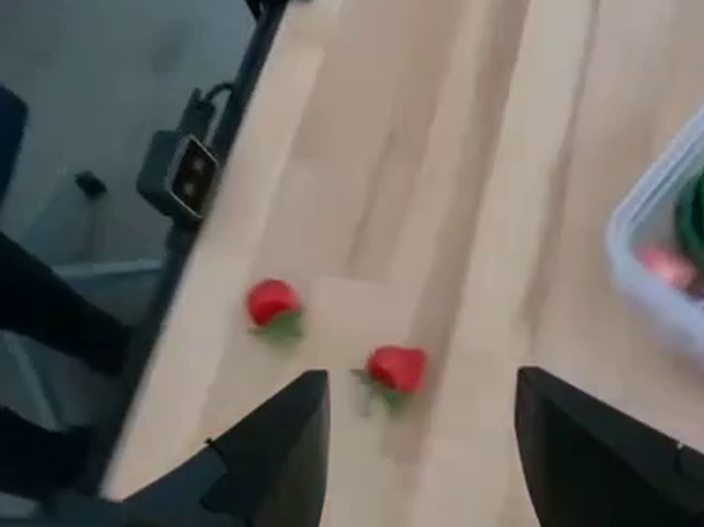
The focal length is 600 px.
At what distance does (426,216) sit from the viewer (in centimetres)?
38.7

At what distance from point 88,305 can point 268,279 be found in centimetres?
93.1

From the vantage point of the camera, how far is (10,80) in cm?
179.4

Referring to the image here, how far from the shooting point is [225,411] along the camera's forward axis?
0.367 meters

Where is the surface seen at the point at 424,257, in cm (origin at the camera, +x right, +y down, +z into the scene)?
(4.5, -0.4, 37.6)

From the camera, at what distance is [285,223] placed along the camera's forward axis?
0.408 meters

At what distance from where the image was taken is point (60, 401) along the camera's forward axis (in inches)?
50.55

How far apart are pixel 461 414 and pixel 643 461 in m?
0.277

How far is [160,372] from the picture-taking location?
0.387 meters

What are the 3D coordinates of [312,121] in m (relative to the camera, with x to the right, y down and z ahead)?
(-0.028, -0.101, 0.434)

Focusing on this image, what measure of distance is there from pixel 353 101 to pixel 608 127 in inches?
6.77

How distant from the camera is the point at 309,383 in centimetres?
9.6

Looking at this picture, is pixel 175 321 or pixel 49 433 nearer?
pixel 175 321

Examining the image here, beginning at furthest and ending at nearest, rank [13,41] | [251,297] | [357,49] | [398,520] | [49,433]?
[13,41], [49,433], [357,49], [251,297], [398,520]

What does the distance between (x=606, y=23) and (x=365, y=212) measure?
0.211m

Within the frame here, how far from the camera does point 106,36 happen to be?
1.771 metres

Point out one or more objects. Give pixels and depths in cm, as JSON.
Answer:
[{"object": "strawberries", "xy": [272, 303], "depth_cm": 35.8}]

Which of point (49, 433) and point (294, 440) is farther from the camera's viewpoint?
point (49, 433)
